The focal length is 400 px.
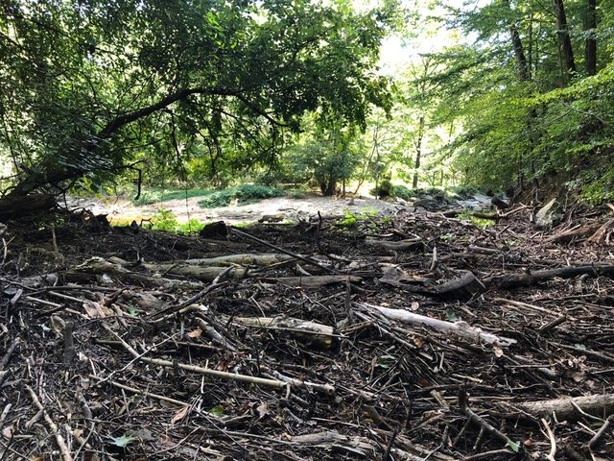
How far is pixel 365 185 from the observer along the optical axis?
2358 centimetres

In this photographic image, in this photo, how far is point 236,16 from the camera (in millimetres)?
6090

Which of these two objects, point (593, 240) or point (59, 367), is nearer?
point (59, 367)

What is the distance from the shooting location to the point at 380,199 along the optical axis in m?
21.4

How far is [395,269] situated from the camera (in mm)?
4395

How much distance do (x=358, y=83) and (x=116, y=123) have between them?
419 centimetres

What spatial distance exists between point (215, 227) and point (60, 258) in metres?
2.58

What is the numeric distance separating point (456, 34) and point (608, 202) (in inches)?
519

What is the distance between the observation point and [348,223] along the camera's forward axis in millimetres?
7945

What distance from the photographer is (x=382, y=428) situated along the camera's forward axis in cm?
206

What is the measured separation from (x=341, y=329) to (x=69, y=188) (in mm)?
5016

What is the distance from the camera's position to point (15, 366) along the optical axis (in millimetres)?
2086

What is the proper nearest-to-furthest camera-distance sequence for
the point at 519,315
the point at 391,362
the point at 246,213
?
the point at 391,362 → the point at 519,315 → the point at 246,213

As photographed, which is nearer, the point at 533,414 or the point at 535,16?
the point at 533,414

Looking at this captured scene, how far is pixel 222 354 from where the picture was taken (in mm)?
2457

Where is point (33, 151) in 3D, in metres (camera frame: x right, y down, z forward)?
(-3.46, -1.00, 5.09)

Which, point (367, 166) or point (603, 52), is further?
point (367, 166)

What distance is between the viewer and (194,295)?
3295mm

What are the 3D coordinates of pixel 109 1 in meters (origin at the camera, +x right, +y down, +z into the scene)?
(-2.86, -3.31, 5.84)

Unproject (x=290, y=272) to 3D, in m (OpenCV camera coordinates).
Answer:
(-0.18, 0.44, 4.29)

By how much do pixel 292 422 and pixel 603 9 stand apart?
10.2 m

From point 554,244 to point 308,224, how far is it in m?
3.99

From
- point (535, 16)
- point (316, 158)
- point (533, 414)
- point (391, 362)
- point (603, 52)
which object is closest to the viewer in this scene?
point (533, 414)
